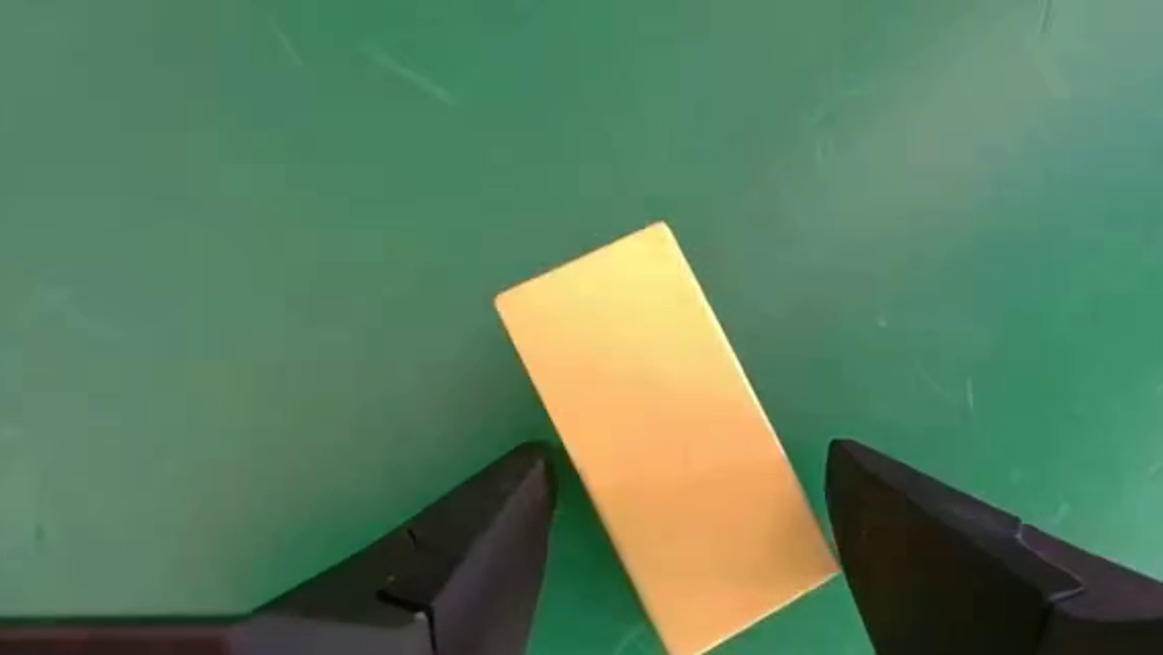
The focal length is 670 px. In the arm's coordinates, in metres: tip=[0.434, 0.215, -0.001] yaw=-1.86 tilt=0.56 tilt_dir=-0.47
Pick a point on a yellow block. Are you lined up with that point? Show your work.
Yellow block: at (666, 443)
Where the gripper would land: (705, 477)
Gap right in the image: about -0.009 m
Gap up in the image: about 0.005 m
Image right, in the arm's axes = (cos(yaw), sin(yaw)) = (cos(-1.86), sin(-1.86)) = (-0.285, -0.958)
Image up, in the arm's axes = (-sin(yaw), cos(yaw)) = (0.958, -0.285)
Move = gap right * image right + gap up * image up = -0.009 * (-0.285, -0.958) + 0.005 * (0.958, -0.285) = (0.007, 0.007) m
New position = tip + move = (0.434, 0.215) + (0.007, 0.007) = (0.441, 0.222) m
Length of the move = sqrt(0.007^2 + 0.007^2) = 0.010 m
Lined up (within 0.02 m)? 0.010 < 0.02, so yes
